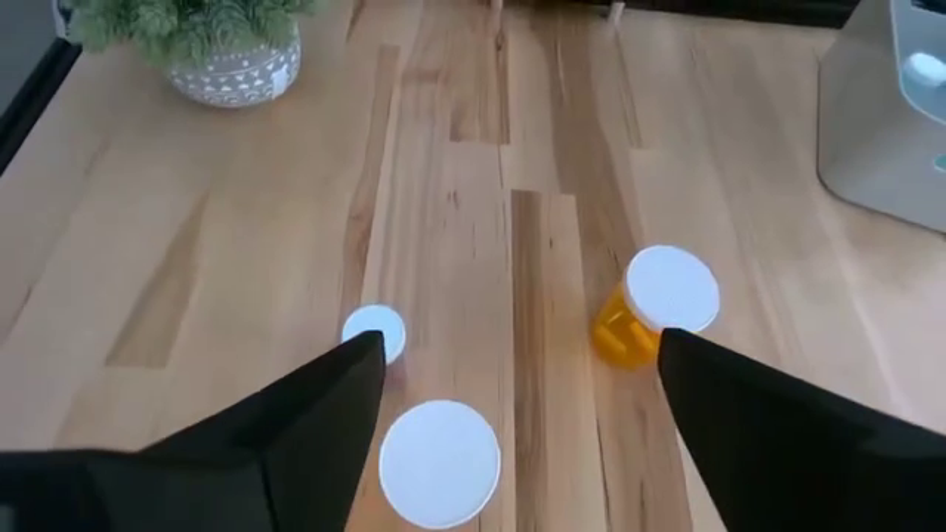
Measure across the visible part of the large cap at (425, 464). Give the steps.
Actual size ≈ 4.5 cm
Endpoints: (379, 464), (500, 464)
Apparent size = 500 - 379 = 121 px
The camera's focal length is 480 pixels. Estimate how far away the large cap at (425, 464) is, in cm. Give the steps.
Depth = focal length × actual size / apparent size = 480 × 4.5 / 121 = 17.9 cm
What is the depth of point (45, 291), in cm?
25.8
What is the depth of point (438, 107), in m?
0.354
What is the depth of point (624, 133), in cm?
36.0
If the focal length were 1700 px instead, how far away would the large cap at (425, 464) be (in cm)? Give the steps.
Depth = focal length × actual size / apparent size = 1700 × 4.5 / 121 = 63.2 cm
